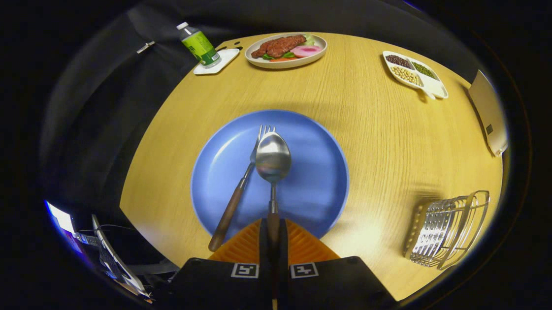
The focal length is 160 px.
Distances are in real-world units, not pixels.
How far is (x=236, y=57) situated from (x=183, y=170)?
0.38 metres

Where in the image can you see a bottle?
(198, 46)

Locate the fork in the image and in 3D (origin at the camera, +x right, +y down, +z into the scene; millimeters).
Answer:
[240,191], at (-44, 52, 191)

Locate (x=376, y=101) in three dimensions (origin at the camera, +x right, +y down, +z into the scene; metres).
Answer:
(0.164, -0.102, 0.215)

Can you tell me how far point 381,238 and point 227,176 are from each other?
22.3 centimetres

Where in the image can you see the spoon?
(272, 171)

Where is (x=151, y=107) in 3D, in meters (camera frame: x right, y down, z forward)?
(-0.646, -0.293, 0.623)

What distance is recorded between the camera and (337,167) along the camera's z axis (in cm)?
17.7

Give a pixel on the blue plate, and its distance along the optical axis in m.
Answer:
(316,171), 0.188 m

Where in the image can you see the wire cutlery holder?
[447,231]

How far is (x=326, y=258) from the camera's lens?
2.92 inches

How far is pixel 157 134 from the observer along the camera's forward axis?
0.32 meters

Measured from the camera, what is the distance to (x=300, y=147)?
0.21m

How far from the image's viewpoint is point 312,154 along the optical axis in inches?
7.81

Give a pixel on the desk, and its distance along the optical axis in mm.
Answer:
[380,122], 199 mm

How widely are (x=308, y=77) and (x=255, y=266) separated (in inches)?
12.63

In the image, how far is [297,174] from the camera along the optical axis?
0.19 m

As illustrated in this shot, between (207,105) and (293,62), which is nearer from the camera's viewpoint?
(293,62)

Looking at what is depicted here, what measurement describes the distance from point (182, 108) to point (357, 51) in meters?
0.46

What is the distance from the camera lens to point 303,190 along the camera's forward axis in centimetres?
18.4

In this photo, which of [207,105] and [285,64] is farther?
[207,105]

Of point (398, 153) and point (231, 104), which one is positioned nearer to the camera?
point (398, 153)

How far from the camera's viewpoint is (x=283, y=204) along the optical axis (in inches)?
7.20
